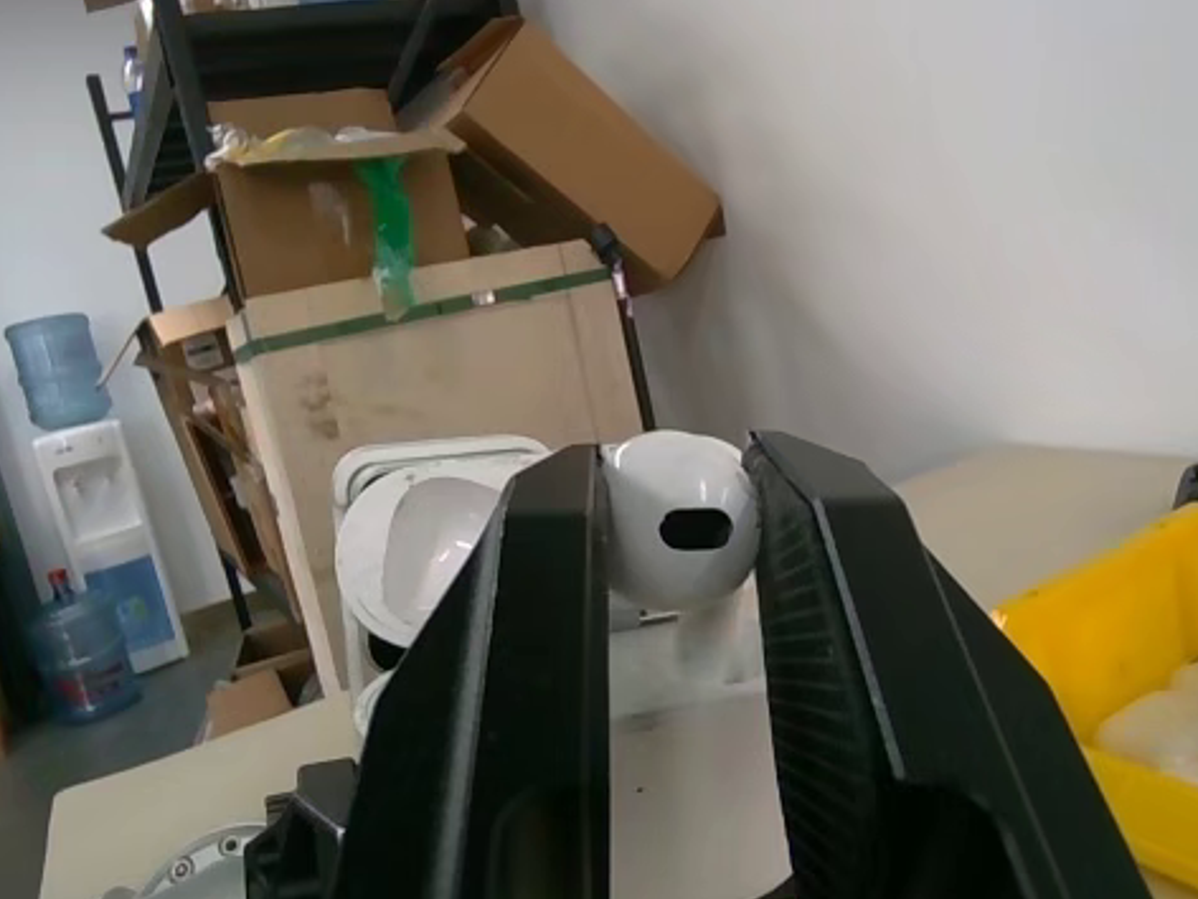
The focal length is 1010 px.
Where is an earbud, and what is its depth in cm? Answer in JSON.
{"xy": [676, 526], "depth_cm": 9.4}
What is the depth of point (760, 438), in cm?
9.7
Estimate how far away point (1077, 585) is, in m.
0.417
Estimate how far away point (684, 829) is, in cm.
10.9
